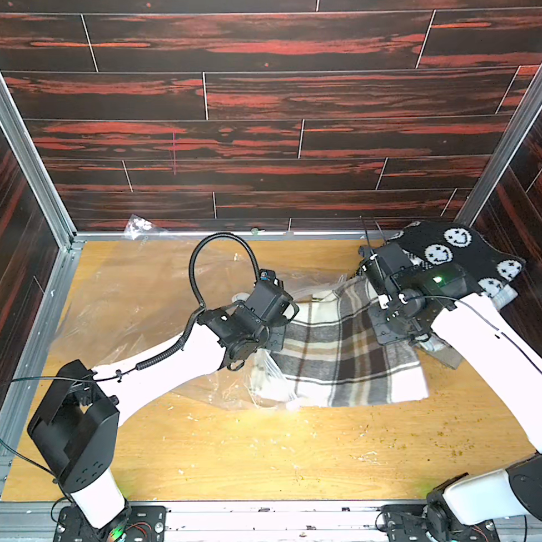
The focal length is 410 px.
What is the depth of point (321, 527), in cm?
76.5
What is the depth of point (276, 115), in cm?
94.4
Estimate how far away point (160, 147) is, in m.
1.008
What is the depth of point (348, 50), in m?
0.832
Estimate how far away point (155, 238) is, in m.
1.218
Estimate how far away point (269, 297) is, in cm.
63.5
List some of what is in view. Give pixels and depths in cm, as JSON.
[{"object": "aluminium front rail", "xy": [199, 539], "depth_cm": 74.4}]
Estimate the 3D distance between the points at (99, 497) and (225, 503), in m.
0.291
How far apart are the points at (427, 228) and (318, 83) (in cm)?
48.0
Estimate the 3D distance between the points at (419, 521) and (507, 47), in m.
0.951
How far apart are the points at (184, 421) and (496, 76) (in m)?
1.004
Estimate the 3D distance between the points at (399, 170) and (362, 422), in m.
0.644
